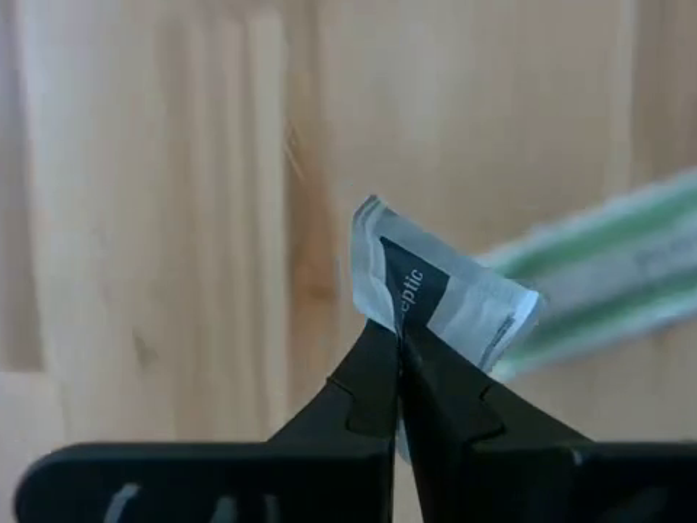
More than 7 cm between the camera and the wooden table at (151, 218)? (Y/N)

Y

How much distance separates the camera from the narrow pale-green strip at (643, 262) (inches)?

4.6 in, roughly.

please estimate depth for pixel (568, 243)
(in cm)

It's 12.2 cm away.

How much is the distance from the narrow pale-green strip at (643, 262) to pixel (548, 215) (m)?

0.026 m or so.

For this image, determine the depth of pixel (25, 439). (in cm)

16.3 cm or so.

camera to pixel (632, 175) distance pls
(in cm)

Its depth is about 11.7 cm.

